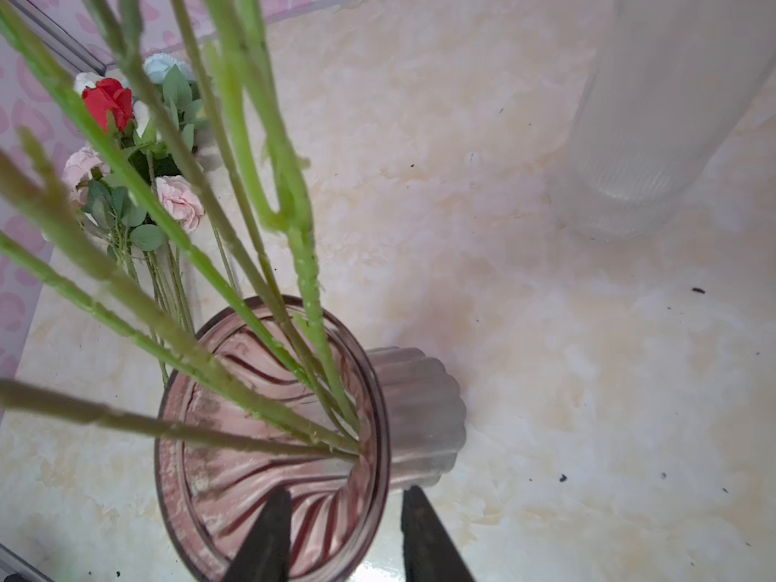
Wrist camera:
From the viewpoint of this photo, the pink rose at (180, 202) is 44.6 cm away.
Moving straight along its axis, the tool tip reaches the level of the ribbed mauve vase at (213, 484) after 3.8 cm.
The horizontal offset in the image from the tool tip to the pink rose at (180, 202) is 19.3 cm left.
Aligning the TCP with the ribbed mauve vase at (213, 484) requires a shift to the left.
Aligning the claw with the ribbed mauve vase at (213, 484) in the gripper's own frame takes 5.0 cm left and 4.0 cm down.
